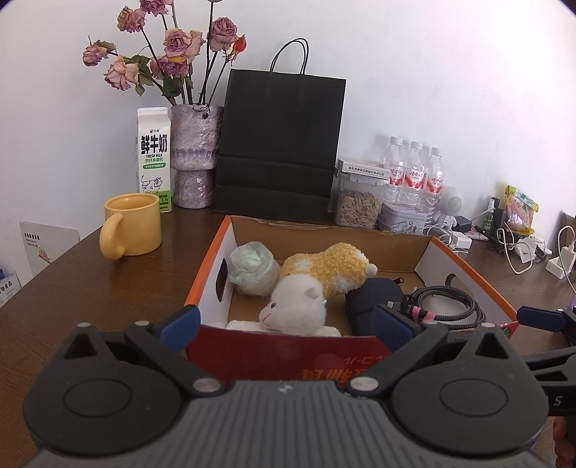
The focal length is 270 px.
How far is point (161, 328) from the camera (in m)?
0.096
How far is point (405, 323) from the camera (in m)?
0.103
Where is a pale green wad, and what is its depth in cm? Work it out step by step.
Location: (253, 268)
Endpoints: (252, 295), (256, 241)
Span in the image = sqrt((256 - 252)**2 + (295 - 241)**2) = 54 px
True span ~ 6.3 cm
Distance from the camera = focal length * true span / span in the image = 270 * 6.3 / 54 = 31.5 cm
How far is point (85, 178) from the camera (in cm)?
66.8
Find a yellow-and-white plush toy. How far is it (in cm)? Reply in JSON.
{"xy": [319, 275], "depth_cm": 28.0}
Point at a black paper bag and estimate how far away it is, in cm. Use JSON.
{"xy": [281, 147], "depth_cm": 54.4}
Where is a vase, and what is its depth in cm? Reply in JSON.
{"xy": [194, 154], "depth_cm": 53.7}
